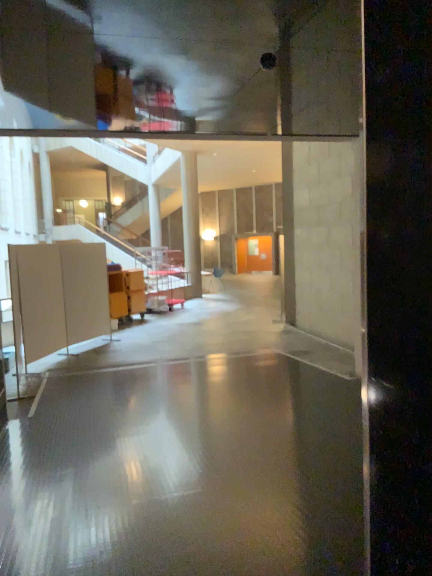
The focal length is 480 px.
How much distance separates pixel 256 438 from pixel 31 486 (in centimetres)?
166

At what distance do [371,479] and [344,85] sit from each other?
926 mm

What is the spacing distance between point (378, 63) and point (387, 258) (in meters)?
0.41

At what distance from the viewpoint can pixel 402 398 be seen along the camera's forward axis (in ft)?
3.31

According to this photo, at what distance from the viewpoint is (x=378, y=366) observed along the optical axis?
1062 millimetres

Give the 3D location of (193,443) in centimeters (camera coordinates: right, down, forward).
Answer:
(-18, 122, 376)

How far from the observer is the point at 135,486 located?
3.09 metres

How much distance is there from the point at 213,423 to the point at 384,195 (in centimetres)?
339

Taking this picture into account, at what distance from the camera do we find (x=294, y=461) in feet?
11.0

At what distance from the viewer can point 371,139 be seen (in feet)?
3.47

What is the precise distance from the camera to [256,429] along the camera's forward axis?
13.0ft

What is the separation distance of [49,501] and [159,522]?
2.49 ft

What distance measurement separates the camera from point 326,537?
7.89 ft

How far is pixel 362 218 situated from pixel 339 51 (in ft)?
1.33

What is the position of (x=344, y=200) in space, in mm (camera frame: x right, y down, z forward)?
(313, -211, 1187)

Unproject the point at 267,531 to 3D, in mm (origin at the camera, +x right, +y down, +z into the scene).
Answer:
(262, 1261, 2490)

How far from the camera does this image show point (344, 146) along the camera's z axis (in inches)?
45.5

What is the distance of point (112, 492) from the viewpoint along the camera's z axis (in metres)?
3.00
